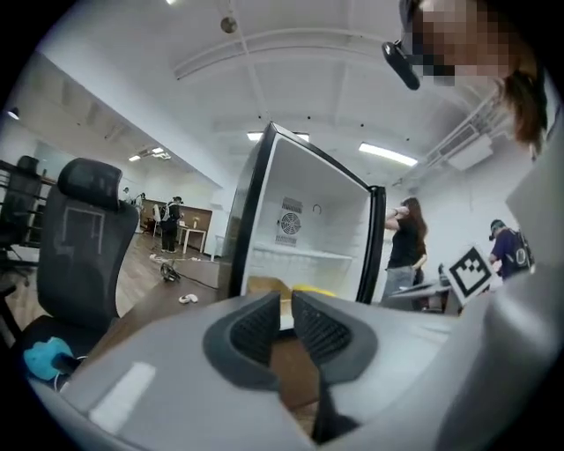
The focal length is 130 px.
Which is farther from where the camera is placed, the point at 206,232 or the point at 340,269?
the point at 206,232

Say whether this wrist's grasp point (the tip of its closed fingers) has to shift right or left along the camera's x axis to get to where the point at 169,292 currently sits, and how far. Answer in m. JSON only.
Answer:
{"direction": "left", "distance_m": 0.389}

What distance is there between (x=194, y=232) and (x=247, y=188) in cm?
445.0

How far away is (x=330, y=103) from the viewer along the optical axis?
1.95 meters

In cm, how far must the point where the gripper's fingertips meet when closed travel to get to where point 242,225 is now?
14.9

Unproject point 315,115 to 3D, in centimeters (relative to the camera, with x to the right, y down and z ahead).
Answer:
(62.4, -226.5, 229.3)

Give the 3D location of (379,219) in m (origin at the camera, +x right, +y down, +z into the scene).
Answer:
(0.326, -0.015, 0.405)

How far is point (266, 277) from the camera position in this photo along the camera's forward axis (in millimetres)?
449

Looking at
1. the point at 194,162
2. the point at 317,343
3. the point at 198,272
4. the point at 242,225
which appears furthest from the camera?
the point at 194,162

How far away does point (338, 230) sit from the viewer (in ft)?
1.71

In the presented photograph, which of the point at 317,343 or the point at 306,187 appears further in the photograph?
the point at 306,187

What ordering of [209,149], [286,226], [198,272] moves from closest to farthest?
[286,226] → [198,272] → [209,149]

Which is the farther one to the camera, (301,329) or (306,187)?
(306,187)

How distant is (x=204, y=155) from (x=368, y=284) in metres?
3.87

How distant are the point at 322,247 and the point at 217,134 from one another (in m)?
4.12

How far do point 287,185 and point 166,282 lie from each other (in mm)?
593

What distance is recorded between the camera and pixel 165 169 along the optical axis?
3.40 m

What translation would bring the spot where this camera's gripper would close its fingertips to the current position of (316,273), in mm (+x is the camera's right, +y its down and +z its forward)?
(133, 167, 453)

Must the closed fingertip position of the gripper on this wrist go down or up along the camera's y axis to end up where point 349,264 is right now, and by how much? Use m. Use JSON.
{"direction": "down", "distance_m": 0.093}

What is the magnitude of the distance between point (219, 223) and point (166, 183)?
2328mm

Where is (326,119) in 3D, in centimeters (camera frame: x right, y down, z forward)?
(87.4, -222.0, 232.1)

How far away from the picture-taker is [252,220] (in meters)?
0.23

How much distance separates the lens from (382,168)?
320.2 centimetres

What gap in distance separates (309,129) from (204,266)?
3.31 meters

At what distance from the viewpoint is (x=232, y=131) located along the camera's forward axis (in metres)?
2.95

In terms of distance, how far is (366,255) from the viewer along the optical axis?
409 mm

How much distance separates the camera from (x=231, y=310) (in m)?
0.07
